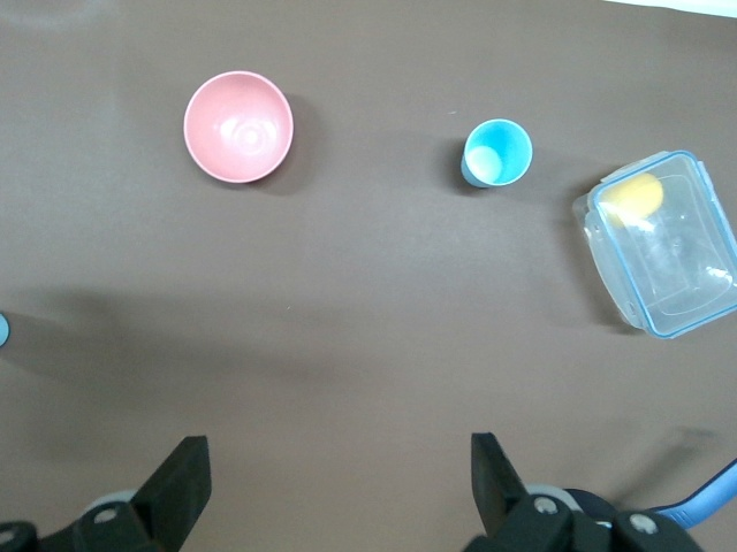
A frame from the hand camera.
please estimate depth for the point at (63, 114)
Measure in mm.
600 mm
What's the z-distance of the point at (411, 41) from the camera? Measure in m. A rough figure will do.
0.58 m
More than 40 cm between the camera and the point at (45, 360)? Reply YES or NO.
YES
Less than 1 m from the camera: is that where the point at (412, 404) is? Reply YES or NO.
YES
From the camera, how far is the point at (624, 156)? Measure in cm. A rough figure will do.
59 cm
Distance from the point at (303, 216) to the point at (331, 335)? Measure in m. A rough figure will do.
0.16 m
